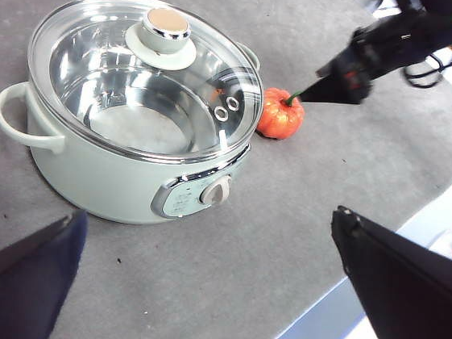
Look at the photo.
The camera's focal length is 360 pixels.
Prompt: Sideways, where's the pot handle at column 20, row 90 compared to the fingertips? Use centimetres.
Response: 17.4 cm left.

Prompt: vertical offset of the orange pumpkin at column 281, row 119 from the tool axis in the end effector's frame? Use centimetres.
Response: It's 8.2 cm down in the gripper's frame.

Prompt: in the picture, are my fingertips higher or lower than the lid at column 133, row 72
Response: In the picture, the fingertips appear lower than the lid at column 133, row 72.

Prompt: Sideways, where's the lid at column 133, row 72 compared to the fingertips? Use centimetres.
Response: 9.8 cm left.

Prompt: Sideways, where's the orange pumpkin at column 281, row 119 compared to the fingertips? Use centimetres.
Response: 10.5 cm right.

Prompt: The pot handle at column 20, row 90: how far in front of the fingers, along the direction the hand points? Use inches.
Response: Looks like 8.6 in.

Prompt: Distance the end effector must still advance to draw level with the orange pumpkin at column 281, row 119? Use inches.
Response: 16.2 in or so.

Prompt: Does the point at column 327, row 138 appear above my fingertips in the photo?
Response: Yes.

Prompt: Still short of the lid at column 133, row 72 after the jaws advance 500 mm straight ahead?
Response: No.

